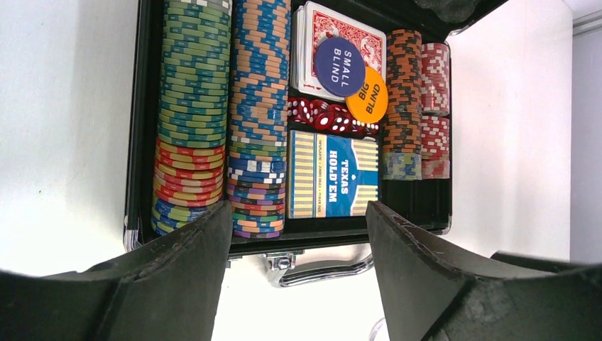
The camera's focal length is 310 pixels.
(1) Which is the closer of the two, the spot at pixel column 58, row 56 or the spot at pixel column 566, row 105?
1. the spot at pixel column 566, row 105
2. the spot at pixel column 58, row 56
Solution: 2. the spot at pixel column 58, row 56
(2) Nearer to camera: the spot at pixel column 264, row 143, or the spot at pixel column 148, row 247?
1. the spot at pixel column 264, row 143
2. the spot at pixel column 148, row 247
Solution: 2. the spot at pixel column 148, row 247
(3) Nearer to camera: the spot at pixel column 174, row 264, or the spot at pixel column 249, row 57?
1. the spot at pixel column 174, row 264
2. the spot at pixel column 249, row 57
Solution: 1. the spot at pixel column 174, row 264
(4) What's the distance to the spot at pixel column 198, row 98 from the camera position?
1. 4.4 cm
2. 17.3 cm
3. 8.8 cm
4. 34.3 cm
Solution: 2. 17.3 cm
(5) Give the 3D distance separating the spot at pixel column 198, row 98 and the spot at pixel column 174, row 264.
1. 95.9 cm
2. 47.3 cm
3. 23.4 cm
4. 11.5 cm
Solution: 4. 11.5 cm
